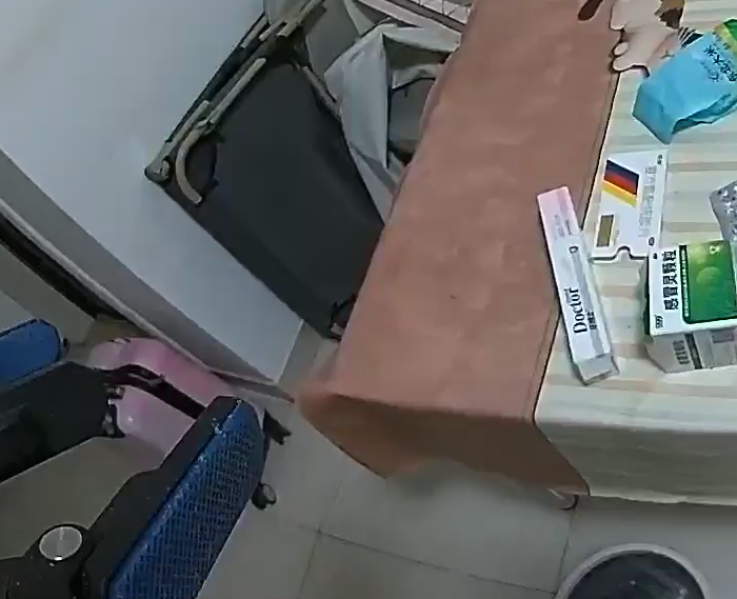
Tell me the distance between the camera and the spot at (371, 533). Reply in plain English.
About 143.4 cm.
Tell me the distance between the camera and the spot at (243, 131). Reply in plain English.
About 139.0 cm.
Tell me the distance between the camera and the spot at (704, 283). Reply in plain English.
About 49.6 cm.
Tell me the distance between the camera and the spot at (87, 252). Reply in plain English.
About 131.7 cm.
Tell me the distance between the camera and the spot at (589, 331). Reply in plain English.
About 58.6 cm.
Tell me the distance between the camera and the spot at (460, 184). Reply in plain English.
About 80.8 cm.
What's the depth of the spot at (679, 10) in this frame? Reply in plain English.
The spot at (679, 10) sits about 77.4 cm away.
